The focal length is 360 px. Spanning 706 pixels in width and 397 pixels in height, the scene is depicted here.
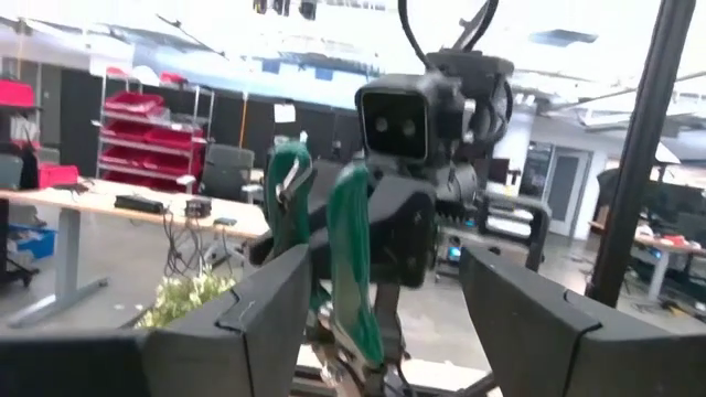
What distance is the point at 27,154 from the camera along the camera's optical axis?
78.30 inches

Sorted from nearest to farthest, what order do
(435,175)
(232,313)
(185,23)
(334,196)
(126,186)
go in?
(232,313)
(334,196)
(435,175)
(126,186)
(185,23)

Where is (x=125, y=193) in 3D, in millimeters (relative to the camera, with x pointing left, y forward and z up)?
(1384, 2124, 49)

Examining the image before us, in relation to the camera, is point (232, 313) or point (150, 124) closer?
point (232, 313)

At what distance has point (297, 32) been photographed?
178.87 inches

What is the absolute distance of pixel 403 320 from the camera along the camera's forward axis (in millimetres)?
2954

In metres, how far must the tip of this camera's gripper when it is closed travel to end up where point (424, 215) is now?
0.07

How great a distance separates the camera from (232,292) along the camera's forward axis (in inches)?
2.93

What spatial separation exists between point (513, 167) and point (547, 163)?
1.43 meters

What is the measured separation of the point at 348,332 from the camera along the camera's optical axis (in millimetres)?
137

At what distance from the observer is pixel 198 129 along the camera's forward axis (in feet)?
15.74

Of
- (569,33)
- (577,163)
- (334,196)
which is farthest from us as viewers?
(577,163)

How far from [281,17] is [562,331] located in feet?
16.11

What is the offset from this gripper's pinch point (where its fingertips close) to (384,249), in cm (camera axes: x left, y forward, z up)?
(-0.5, 7.4, -0.6)

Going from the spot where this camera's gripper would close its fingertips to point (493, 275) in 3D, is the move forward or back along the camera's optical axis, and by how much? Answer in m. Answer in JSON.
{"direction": "back", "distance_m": 0.026}

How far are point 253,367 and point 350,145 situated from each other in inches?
196.18

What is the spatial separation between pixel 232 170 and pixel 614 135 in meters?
5.24

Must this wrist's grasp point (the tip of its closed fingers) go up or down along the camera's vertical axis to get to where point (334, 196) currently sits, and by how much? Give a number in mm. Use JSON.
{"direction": "up", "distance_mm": 21}

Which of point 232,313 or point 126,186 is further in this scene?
point 126,186

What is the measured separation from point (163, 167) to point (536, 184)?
513.9 centimetres

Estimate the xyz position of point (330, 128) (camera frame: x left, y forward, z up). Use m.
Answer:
(0.356, 4.992, 1.022)

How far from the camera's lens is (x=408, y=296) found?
11.392 feet

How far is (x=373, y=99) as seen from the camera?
0.685ft

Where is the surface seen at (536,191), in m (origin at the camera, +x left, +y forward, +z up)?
(-2.591, 5.097, 0.148)

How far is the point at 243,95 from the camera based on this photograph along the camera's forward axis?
4.99 m

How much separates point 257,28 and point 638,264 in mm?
5834

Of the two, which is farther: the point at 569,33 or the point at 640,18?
the point at 569,33
